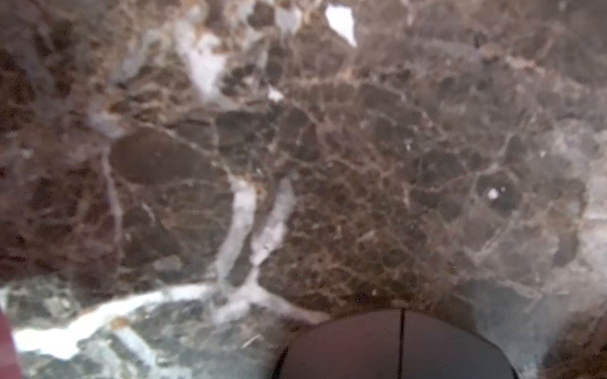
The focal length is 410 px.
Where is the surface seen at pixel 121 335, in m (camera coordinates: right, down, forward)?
(-0.042, 0.033, 0.103)

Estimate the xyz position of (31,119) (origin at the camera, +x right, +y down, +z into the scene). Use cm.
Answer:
(-5.7, -1.3, 10.4)

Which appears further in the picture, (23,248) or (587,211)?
(23,248)

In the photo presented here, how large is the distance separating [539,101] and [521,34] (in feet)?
0.046

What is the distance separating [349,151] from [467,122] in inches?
1.06

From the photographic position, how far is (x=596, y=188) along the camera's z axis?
0.083 m

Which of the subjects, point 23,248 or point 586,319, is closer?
point 586,319

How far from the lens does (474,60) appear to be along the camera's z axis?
3.40 inches

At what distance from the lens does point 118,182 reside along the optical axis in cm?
10.1

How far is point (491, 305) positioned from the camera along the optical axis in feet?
0.288

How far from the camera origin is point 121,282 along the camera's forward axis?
0.102m

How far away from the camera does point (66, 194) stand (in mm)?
103

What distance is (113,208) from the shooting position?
10.2 centimetres

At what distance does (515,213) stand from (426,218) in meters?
0.020

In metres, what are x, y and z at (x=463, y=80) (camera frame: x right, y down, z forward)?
(0.035, -0.022, 0.087)

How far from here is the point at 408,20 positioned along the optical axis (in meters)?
0.089

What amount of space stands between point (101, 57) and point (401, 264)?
77 millimetres

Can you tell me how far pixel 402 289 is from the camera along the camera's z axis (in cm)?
9.1
